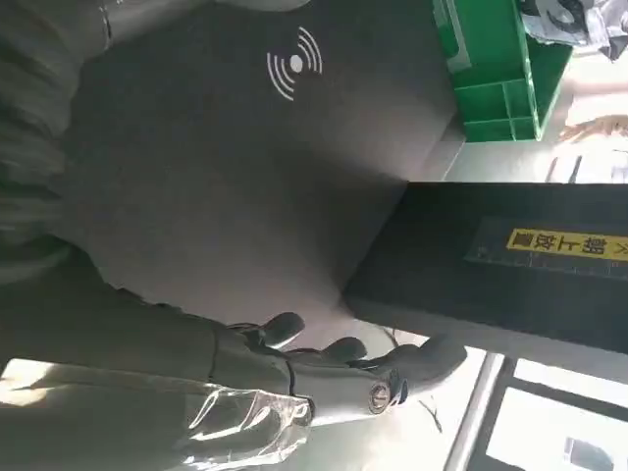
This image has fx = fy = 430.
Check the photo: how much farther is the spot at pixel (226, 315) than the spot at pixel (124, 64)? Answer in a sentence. Behind the spot at pixel (124, 64), at a greater camera distance, sits the spot at pixel (226, 315), by 6.8 centimeters.
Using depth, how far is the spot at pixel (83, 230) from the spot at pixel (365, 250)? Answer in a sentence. A straight line from the spot at pixel (83, 230) to the spot at pixel (365, 250) would be 23.8 centimeters long.
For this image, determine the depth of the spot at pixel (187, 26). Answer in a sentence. The distance between the lens and the spot at pixel (187, 26) is 23.6 centimeters.
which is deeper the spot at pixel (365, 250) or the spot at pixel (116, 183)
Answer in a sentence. Comparing the spot at pixel (365, 250) with the spot at pixel (116, 183), the object at greater depth is the spot at pixel (365, 250).
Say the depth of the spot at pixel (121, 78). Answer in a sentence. The distance from the camera to the spot at pixel (121, 78) is 21.4 centimeters.
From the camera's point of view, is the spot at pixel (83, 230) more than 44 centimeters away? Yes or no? No.
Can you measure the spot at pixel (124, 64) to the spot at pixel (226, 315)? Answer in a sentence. The spot at pixel (124, 64) and the spot at pixel (226, 315) are 15.5 centimeters apart.
